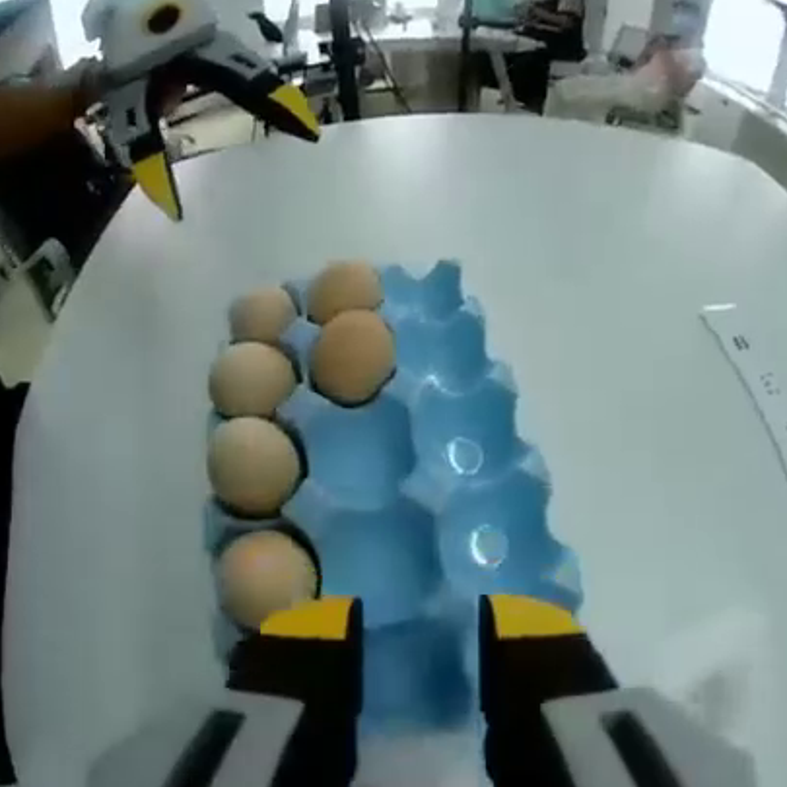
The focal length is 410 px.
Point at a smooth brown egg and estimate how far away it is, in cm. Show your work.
Position in the image: (344, 286)
Edge pixels: (307, 300), (378, 277)
Size in the image = √((378 - 307)² + (300 - 277)²) = 75 px
Actual size ≈ 4.0 cm
Distance = focal length · actual size / size in the image = 410 · 4.0 / 75 = 21.9 cm
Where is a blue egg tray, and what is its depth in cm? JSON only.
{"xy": [418, 504], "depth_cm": 15.2}
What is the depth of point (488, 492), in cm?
16.5
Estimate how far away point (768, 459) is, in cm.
19.4
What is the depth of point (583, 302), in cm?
26.3
